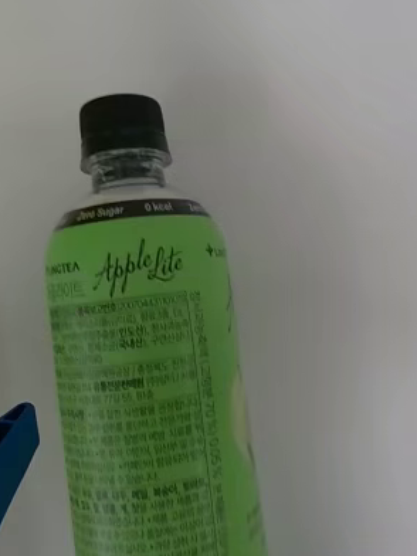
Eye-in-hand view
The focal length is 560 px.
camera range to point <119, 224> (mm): 172
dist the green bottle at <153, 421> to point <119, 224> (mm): 60
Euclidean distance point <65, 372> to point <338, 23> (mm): 185
